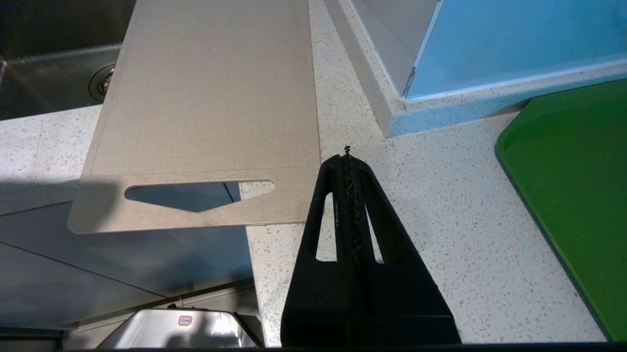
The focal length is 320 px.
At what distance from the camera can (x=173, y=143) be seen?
35.2 centimetres

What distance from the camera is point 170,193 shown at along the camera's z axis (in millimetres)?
333

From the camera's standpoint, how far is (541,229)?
0.316m

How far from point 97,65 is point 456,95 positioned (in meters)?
0.737

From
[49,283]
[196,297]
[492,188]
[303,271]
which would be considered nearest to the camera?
[303,271]

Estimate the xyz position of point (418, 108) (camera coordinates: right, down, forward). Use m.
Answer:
(0.111, -0.073, 0.333)

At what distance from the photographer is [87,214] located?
0.314m

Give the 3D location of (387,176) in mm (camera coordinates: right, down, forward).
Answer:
(79, -1, 339)

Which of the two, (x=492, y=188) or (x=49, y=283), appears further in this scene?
(x=49, y=283)

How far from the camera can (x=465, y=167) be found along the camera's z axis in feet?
1.142

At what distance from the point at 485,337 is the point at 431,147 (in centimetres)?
19.5

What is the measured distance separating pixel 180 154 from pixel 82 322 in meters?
1.032

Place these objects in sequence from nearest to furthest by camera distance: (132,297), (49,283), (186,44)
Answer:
1. (186,44)
2. (49,283)
3. (132,297)

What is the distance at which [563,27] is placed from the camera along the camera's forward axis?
0.295 meters

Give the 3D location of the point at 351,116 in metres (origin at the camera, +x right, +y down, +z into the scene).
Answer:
(0.045, -0.073, 0.375)

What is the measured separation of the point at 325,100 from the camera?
0.385 meters

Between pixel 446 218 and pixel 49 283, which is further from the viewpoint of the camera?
pixel 49 283

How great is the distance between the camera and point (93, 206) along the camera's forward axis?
12.52 inches

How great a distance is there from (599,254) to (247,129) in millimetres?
381

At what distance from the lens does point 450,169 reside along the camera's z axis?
347 mm

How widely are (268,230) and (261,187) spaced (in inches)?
1.90

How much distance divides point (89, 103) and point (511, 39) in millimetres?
728
